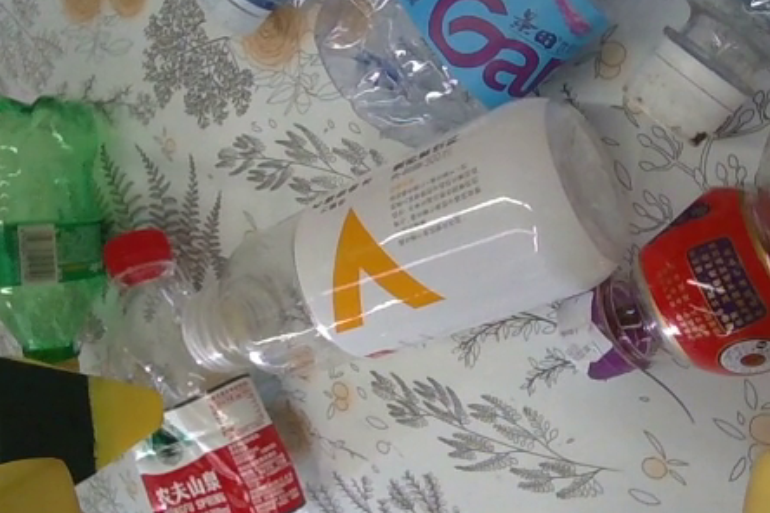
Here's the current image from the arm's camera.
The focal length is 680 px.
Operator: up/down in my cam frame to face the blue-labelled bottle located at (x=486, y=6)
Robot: up
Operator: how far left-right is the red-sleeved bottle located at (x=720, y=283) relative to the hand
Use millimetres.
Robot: right 86 mm
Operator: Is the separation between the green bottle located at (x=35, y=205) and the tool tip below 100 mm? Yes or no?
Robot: no
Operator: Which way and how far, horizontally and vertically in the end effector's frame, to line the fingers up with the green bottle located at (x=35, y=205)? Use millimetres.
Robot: left 198 mm; down 70 mm
